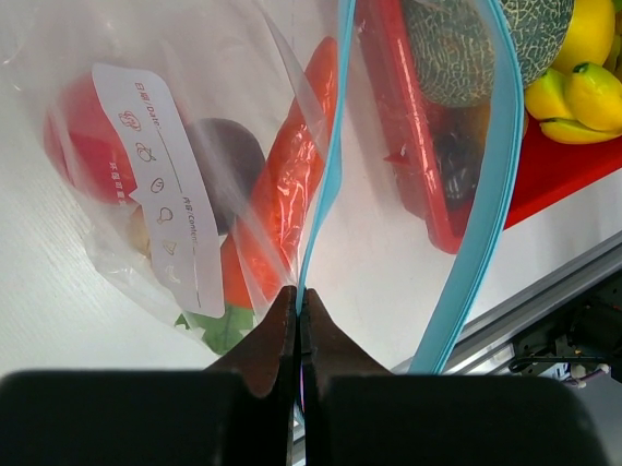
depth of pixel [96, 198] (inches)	11.7
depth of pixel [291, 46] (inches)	12.6
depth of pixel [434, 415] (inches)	1.2
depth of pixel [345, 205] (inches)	14.7
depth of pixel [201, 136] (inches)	12.2
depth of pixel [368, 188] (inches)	14.8
